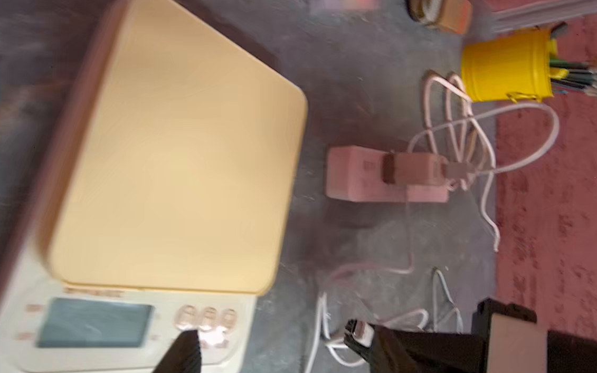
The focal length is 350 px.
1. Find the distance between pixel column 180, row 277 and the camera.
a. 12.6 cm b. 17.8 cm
b
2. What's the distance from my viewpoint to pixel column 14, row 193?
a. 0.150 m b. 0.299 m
a
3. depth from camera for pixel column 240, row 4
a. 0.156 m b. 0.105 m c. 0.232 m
c
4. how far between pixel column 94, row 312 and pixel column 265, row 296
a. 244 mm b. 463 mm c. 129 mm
c
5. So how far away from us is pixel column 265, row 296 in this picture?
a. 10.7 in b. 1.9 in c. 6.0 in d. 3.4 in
a
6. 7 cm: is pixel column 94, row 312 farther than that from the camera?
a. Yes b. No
a
